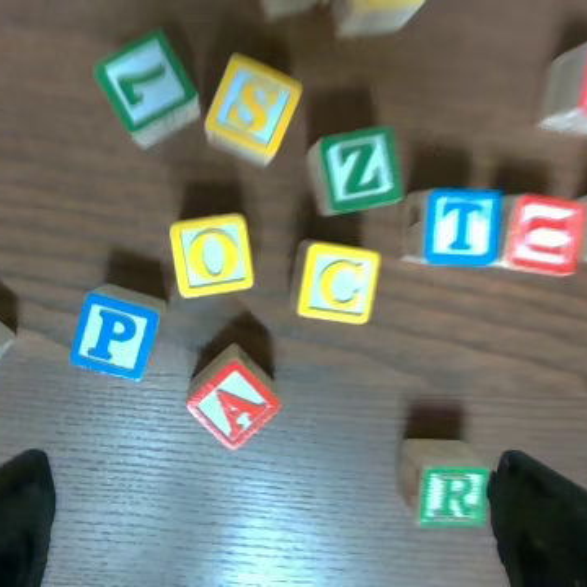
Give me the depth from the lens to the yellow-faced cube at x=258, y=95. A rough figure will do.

20 cm.

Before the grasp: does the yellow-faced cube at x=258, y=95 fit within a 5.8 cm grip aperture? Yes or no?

Yes.

